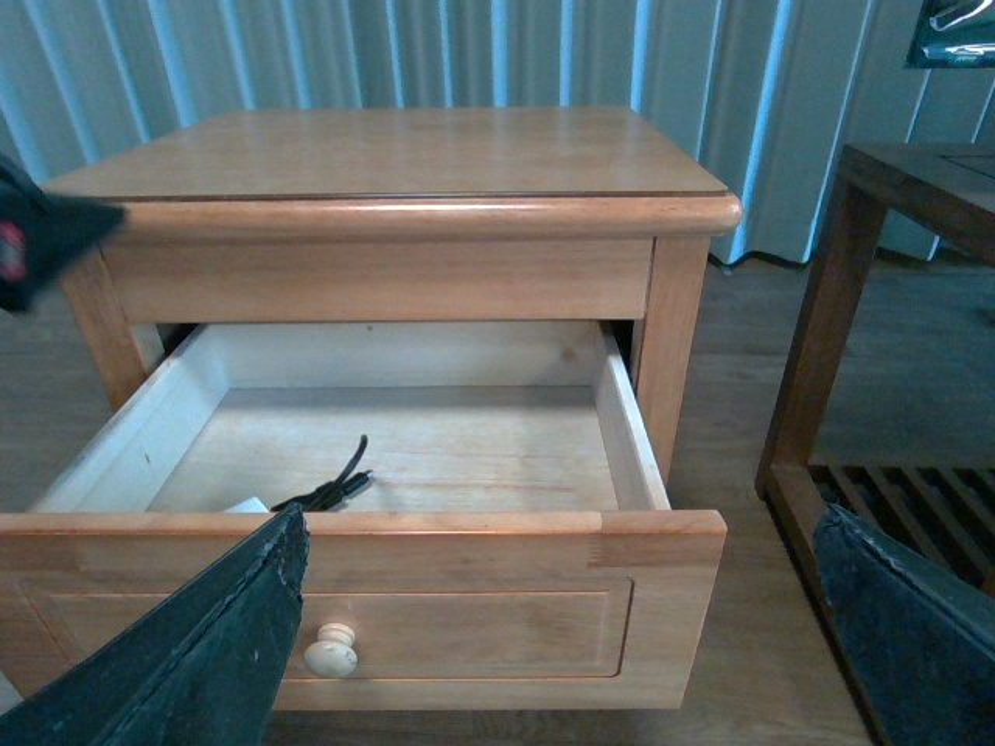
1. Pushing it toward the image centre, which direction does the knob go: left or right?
Right
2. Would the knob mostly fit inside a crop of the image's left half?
Yes
